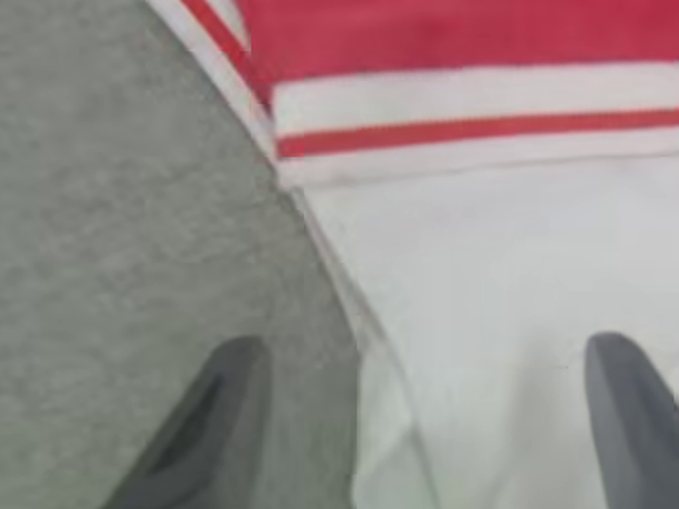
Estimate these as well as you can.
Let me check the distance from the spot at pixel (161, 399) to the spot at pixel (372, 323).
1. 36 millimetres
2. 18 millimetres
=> 1
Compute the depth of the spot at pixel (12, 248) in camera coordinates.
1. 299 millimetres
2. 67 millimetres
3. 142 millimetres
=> 3
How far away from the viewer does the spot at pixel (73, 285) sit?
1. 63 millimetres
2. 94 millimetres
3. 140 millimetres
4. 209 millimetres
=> 3
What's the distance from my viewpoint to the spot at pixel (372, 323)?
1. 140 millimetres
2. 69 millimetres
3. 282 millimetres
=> 1
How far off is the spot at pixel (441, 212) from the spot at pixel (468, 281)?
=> 14 millimetres
